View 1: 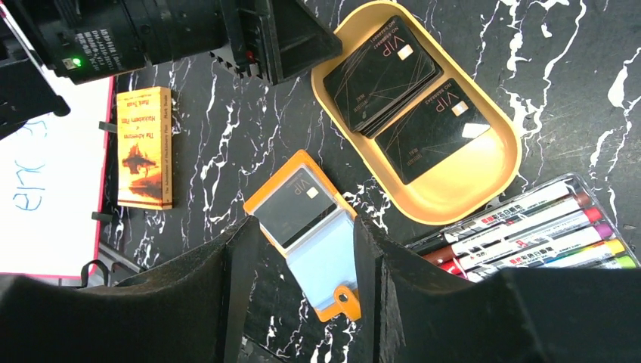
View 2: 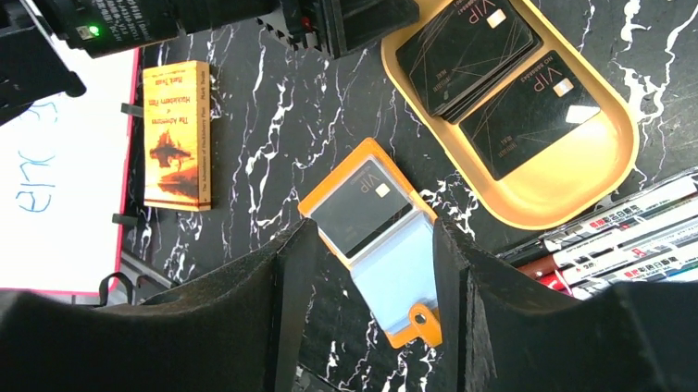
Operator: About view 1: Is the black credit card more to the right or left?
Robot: right
